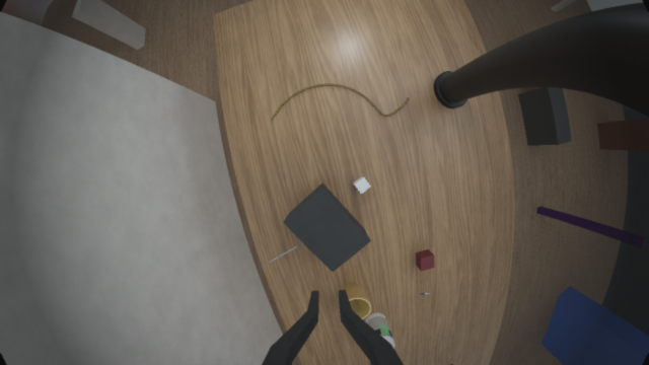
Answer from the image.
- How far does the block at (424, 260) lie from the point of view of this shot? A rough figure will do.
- Its depth is about 46 centimetres.
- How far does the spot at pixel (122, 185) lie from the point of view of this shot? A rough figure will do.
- Its depth is about 44 centimetres.
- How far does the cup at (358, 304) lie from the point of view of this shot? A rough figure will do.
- Its depth is about 48 centimetres.
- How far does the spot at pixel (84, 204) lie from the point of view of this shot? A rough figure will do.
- Its depth is about 30 centimetres.
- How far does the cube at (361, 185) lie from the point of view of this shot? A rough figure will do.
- Its depth is about 46 centimetres.
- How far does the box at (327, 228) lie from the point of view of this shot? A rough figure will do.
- Its depth is about 41 centimetres.
